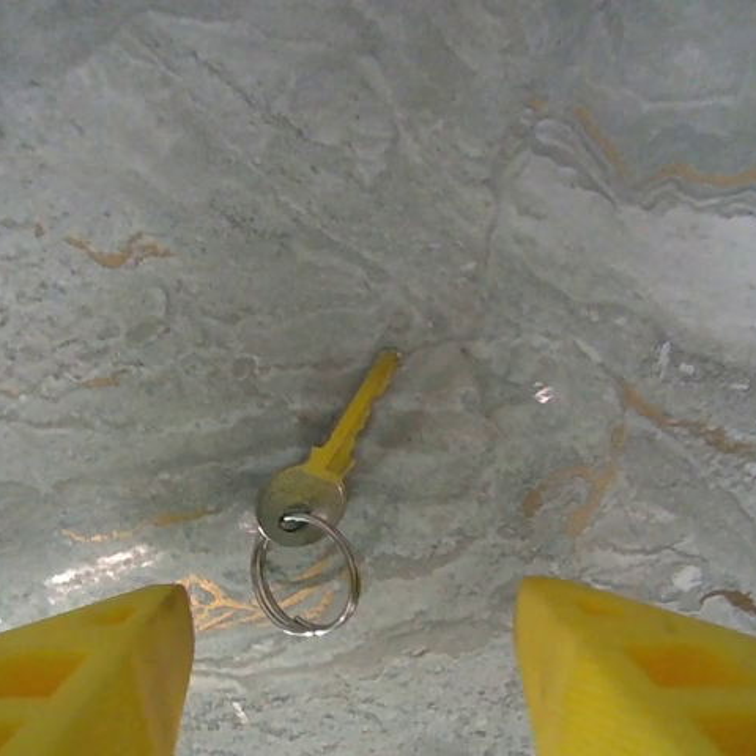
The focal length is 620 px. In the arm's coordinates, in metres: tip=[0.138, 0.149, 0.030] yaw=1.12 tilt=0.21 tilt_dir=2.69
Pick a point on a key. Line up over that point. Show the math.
Key: at (331, 457)
Going straight down, the gripper lands at: (354, 544)
Error right in the picture ≈ -0.004 m
Error up in the picture ≈ 0.019 m
Picture right, in the arm's axes = (cos(yaw), sin(yaw)) = (cos(1.12), sin(1.12)) = (0.436, 0.900)
Picture up, in the arm's axes = (-sin(yaw), cos(yaw)) = (-0.900, 0.436)
Move = error right × picture right + error up × picture up = -0.004 × (0.436, 0.900) + 0.019 × (-0.900, 0.436) = (-0.019, 0.005) m
Goal = tip + move = (0.138, 0.149) + (-0.019, 0.005) = (0.119, 0.154) m
Length of the move = √((-0.019)² + 0.005²) = 0.01965 m
Lined up before the move (within 0.02 m)? 0.01965 < 0.02, so yes
